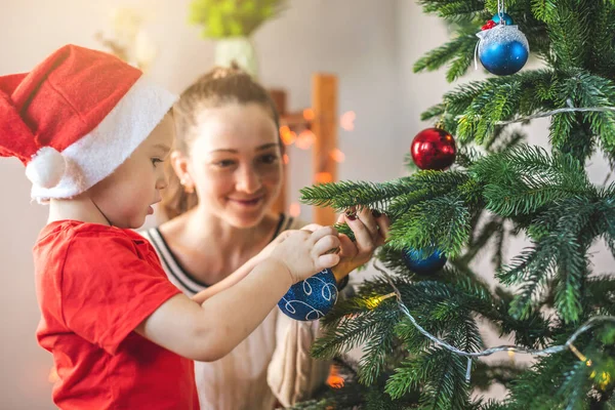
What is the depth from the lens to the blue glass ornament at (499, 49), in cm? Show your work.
Opposite edges: (477, 49), (529, 49)
Real size across the line of sight ≈ 5.7 cm
Size in pixels = 529 - 477 = 52 px
Focal length ≈ 570 px
Depth = focal length * real size / size in pixels = 570 * 5.7 / 52 = 62.5 cm
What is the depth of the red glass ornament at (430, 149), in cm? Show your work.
Opposite edges: (410, 149), (456, 149)
Real size across the line of sight ≈ 6.1 cm
Size in pixels = 456 - 410 = 46 px
Depth = focal length * real size / size in pixels = 570 * 6.1 / 46 = 75.6 cm
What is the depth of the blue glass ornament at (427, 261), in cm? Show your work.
Opposite edges: (403, 259), (447, 259)
Real size across the line of sight ≈ 5.6 cm
Size in pixels = 447 - 403 = 44 px
Depth = focal length * real size / size in pixels = 570 * 5.6 / 44 = 72.5 cm
